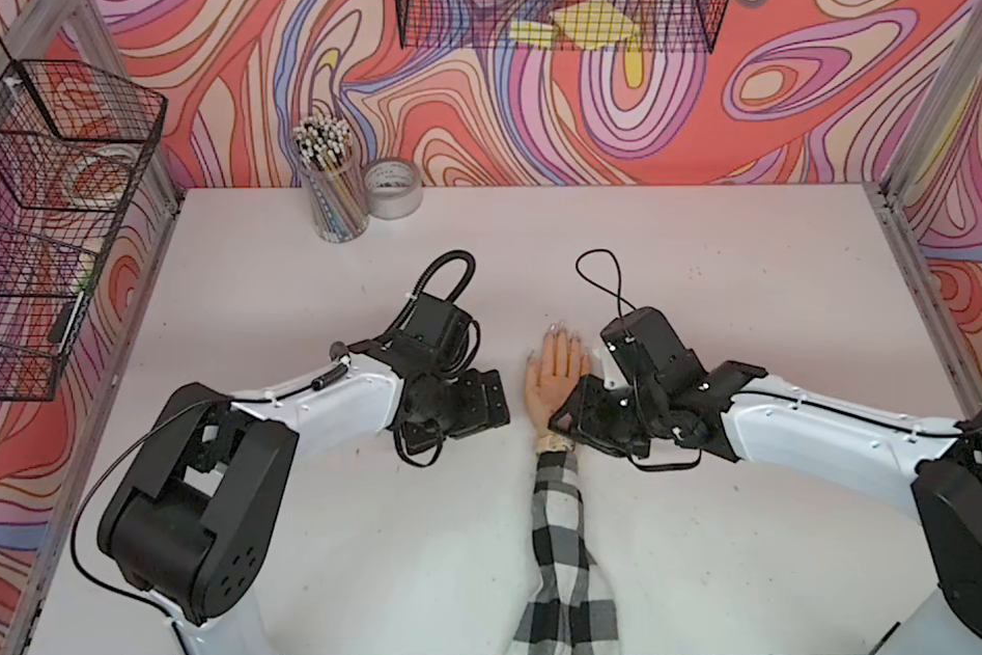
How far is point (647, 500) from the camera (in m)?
0.909
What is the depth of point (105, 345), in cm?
107.9
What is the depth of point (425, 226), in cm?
121.4
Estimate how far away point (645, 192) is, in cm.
124.7
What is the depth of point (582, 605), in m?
0.803
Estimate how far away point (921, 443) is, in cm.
51.1
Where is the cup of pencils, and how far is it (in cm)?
(336, 188), 108.5 cm
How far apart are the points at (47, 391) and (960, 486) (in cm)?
72.8
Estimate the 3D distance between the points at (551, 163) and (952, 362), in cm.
64.9
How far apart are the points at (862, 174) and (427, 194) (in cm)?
72.3
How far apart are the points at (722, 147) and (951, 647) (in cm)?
81.2
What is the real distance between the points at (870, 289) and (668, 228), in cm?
30.4
